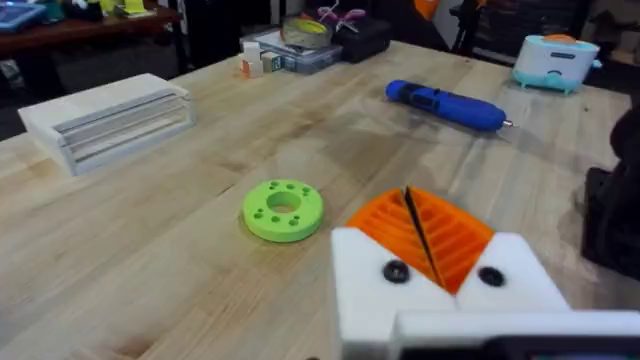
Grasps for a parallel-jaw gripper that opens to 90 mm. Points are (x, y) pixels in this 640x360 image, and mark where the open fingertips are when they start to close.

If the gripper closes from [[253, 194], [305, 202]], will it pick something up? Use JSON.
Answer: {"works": false, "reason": "finger_hits_object"}

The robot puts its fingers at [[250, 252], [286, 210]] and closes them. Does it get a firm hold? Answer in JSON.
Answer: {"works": true}

